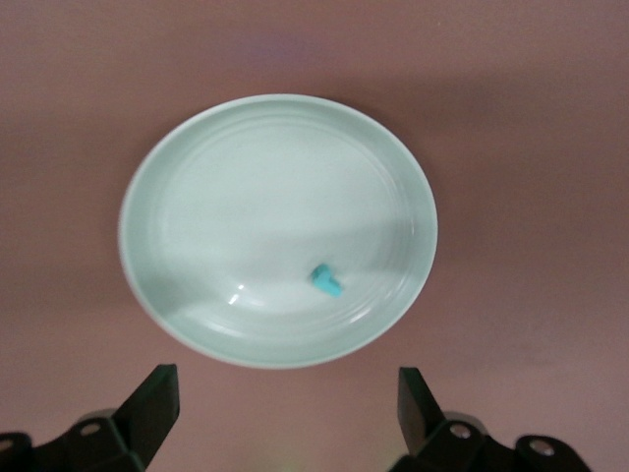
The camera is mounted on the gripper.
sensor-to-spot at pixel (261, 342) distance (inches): 11.5
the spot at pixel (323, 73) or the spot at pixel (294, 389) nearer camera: spot at pixel (323, 73)
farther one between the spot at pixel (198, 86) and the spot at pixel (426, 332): spot at pixel (426, 332)
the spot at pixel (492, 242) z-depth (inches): 11.1
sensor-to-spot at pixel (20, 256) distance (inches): 10.1
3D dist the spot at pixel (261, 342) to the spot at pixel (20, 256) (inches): 7.0
